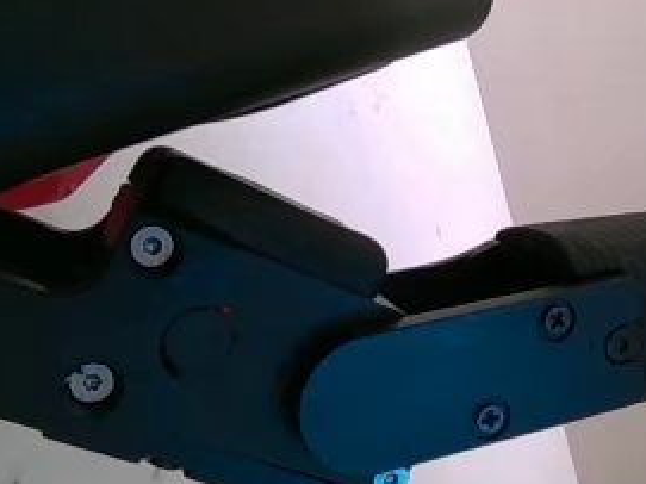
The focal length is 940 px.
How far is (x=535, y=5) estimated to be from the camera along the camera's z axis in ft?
1.492

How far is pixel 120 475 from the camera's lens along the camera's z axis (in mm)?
213

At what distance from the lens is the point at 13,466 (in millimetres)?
187

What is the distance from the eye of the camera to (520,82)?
47.5 centimetres

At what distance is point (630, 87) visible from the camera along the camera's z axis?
46.0cm
